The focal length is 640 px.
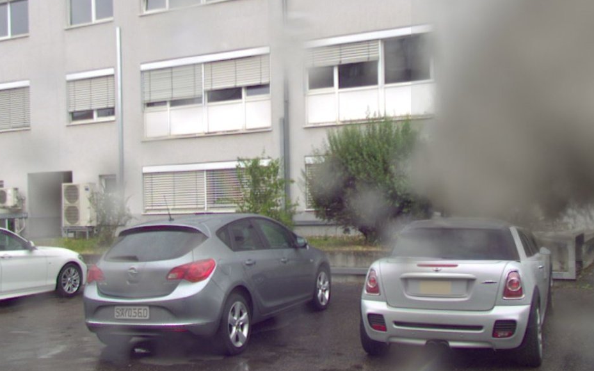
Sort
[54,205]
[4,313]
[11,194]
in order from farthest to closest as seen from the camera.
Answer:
[54,205], [11,194], [4,313]

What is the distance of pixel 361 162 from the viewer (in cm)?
1193

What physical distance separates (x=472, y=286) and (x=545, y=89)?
10826 millimetres

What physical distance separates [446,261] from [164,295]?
2.77 m

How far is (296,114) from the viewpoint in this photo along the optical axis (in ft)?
57.4

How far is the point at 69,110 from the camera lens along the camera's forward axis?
2023 cm

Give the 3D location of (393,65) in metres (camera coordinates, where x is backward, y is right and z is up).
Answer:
(-22.11, 3.22, 3.94)

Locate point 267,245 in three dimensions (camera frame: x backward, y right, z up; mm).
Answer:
(-7641, -360, -701)

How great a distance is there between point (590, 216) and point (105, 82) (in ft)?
46.0

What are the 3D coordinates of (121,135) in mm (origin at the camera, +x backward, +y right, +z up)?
(-19273, -5416, 1489)

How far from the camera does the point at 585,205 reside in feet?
49.4

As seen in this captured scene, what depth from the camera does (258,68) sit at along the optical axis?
1801cm

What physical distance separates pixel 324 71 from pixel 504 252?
50.5 ft

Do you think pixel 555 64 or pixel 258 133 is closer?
pixel 555 64

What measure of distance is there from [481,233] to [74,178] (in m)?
16.6

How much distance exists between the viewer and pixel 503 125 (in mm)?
15706

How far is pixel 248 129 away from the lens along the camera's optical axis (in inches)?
713

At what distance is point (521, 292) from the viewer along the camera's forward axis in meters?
5.83

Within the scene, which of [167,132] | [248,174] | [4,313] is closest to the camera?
[4,313]

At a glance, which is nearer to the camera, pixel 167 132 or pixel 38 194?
pixel 167 132

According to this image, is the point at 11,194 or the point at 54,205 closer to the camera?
the point at 11,194

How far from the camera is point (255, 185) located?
15.6m

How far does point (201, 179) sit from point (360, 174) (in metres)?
7.80
